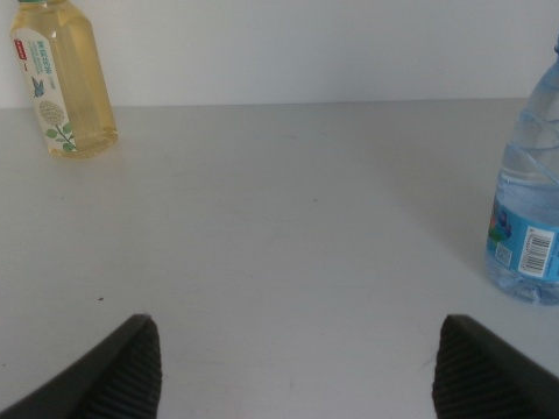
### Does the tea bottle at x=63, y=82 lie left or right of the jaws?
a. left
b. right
a.

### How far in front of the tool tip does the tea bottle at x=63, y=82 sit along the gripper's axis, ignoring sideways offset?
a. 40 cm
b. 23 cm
a.

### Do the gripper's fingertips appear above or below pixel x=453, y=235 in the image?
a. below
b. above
a.

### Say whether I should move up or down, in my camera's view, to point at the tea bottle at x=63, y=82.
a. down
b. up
b.

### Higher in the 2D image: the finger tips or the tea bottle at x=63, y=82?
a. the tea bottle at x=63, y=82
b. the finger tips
a.

